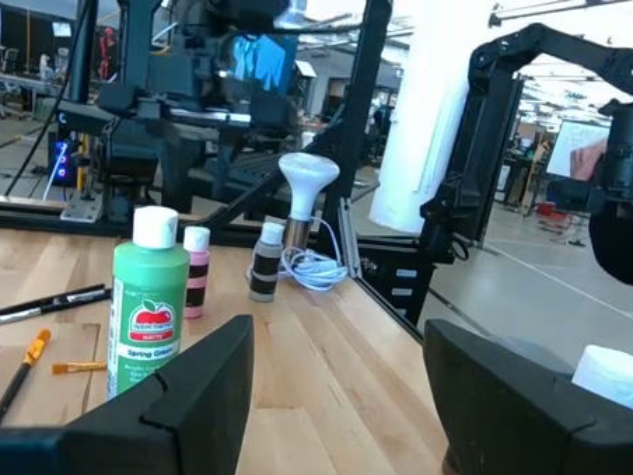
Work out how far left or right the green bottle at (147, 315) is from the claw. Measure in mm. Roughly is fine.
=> Left 111 millimetres.
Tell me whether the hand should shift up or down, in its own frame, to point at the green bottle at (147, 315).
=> Down.
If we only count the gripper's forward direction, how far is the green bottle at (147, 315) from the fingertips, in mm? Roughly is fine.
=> Approximately 170 millimetres.
